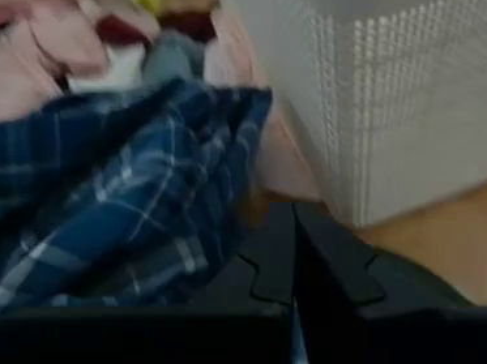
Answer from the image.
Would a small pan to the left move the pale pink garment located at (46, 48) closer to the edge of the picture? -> No.
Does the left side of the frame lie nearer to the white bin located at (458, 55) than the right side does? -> No.
